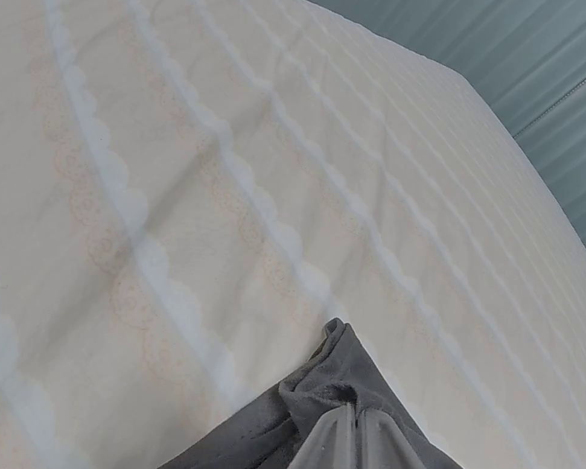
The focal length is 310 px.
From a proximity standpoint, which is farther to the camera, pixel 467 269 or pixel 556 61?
pixel 556 61

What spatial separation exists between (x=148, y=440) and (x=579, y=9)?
5.766 ft

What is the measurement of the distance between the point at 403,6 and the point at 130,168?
72.95 inches

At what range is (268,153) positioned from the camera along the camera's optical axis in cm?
23.3

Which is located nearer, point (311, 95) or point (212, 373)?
point (212, 373)

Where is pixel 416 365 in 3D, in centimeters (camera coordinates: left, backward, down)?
(-8.3, -19.4, 9.1)

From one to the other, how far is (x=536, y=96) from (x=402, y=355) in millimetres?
1501

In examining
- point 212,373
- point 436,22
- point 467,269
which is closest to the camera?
point 212,373

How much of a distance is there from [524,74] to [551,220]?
34.64 inches

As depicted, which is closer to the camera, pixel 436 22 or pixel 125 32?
pixel 125 32

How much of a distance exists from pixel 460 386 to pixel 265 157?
22.9 centimetres

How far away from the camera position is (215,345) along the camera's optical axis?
145mm

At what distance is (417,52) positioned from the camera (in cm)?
144.5

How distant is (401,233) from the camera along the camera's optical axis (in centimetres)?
26.4

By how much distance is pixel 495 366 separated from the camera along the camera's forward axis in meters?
0.23

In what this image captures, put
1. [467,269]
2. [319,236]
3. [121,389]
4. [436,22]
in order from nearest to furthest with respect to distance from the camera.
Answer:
[121,389] → [319,236] → [467,269] → [436,22]

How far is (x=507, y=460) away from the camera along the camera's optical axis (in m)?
0.18

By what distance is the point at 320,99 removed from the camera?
0.32m

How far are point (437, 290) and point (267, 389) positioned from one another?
175mm

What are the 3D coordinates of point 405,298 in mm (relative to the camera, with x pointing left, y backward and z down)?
(-85, -225, 49)

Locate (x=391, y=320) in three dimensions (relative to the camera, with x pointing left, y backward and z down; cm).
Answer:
(-6.8, -20.6, 6.1)

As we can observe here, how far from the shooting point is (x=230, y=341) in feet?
0.49

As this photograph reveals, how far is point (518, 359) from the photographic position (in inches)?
10.12
